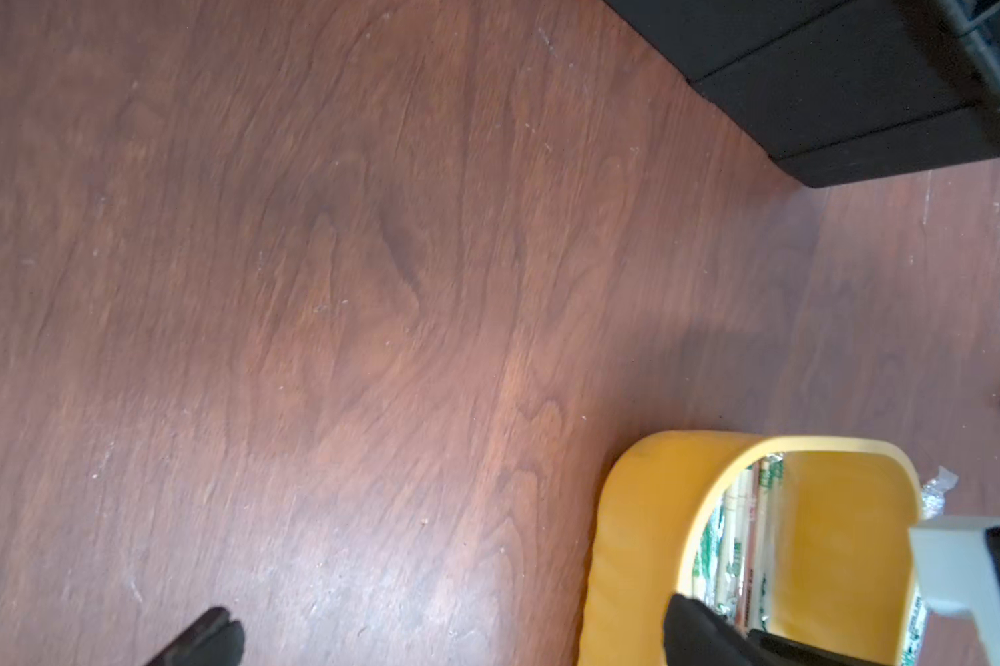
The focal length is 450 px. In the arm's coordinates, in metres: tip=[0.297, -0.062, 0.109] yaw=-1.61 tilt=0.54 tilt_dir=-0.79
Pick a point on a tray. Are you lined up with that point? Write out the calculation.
Tray: at (623, 540)
Going straight down, the gripper lands at: (370, 468)
Error right in the picture ≈ 0.107 m
Error up in the picture ≈ -0.036 m
Picture right, in the arm's axes = (cos(yaw), sin(yaw)) = (cos(-1.61), sin(-1.61)) = (-0.039, -0.999)
Picture up, in the arm's axes = (-sin(yaw), cos(yaw)) = (0.999, -0.039)
Move = error right × picture right + error up × picture up = 0.107 × (-0.039, -0.999) + (-0.036) × (0.999, -0.039) = (-0.040, -0.105) m
New position = tip + move = (0.297, -0.062) + (-0.040, -0.105) = (0.257, -0.167) m
Distance to move = √((-0.040)² + (-0.105)²) = 0.112 m
Lined up (within 0.02 m)? 0.112 ≥ 0.02, so no
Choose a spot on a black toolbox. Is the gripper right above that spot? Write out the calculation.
Black toolbox: at (833, 55)
Going straight down, the gripper lands at: (370, 468)
Error right in the picture ≈ 0.171 m
Error up in the picture ≈ 0.153 m
Picture right, in the arm's axes = (cos(yaw), sin(yaw)) = (cos(-1.61), sin(-1.61)) = (-0.039, -0.999)
Picture up, in the arm's axes = (-sin(yaw), cos(yaw)) = (0.999, -0.039)
Move = error right × picture right + error up × picture up = 0.171 × (-0.039, -0.999) + 0.153 × (0.999, -0.039) = (0.146, -0.177) m
New position = tip + move = (0.297, -0.062) + (0.146, -0.177) = (0.443, -0.239) m
Distance to move = √(0.146² + (-0.177)²) = 0.229 m
Lined up (within 0.02 m)? 0.229 ≥ 0.02, so no
